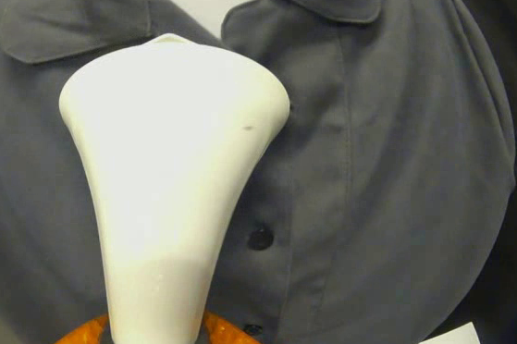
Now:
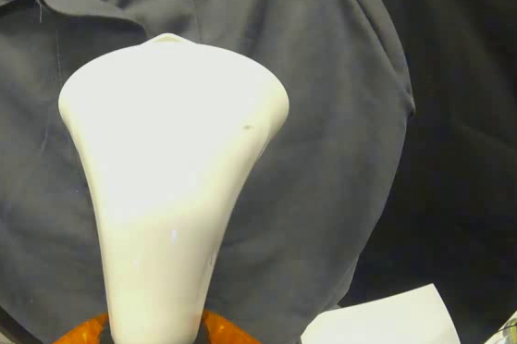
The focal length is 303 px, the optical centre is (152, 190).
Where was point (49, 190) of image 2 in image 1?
hidden
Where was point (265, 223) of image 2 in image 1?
[369, 311]
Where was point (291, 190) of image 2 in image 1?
[401, 279]
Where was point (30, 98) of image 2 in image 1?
hidden
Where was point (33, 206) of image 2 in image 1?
hidden
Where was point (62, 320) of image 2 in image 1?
out of view
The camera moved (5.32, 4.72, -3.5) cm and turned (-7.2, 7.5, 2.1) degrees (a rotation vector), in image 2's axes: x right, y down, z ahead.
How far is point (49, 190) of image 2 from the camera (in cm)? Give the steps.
Same point in image 1: hidden, so can't triangulate
Depth by eye ≈ 23.0 cm
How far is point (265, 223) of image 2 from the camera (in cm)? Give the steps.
Same point in image 1: (369, 311)
Lens distortion: too large to triangulate
Depth by eye ≈ 24.1 cm
